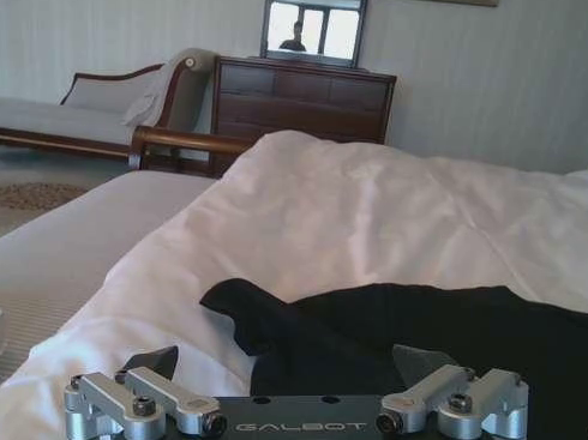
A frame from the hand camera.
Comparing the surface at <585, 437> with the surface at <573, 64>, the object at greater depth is the surface at <573, 64>.
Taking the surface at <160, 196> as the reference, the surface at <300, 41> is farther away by 204 centimetres.
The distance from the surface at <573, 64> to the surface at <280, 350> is 374 centimetres.
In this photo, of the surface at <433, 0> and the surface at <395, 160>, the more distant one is the surface at <433, 0>.
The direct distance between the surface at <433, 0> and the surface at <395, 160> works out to 243 centimetres.
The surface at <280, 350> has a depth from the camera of 38 centimetres.
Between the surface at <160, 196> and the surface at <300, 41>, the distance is 240 centimetres.
